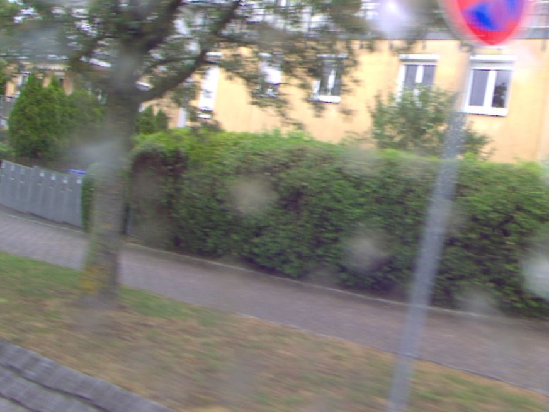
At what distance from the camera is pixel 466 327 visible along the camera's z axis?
25.7 ft

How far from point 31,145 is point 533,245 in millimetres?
17286

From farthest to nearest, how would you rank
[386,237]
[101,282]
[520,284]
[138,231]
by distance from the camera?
[138,231] > [386,237] > [520,284] > [101,282]

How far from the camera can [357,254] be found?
953 cm

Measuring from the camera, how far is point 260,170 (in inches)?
434

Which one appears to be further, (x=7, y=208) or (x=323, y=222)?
(x=7, y=208)

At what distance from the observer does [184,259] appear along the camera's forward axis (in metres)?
12.1

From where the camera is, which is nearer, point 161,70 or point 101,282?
point 101,282

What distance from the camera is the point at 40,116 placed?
69.9 feet

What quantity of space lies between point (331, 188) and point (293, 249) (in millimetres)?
1260

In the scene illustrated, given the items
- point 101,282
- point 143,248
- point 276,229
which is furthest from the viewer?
point 143,248

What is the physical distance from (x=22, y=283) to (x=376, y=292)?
4991 mm

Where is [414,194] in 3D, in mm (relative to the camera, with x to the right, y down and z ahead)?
(2080, -163, 9041)

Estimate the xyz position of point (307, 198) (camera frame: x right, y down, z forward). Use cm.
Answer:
(56, -12, 1024)

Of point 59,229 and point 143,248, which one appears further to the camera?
point 59,229

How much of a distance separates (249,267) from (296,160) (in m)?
2.20

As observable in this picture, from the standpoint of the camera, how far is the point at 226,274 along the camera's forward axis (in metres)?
10.8

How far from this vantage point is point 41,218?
57.0 ft

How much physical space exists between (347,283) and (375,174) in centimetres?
181

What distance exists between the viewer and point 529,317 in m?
8.51

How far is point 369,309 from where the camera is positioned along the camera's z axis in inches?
337

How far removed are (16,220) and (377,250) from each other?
432 inches

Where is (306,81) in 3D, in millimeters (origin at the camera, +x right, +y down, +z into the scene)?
(321, -1169, 6133)
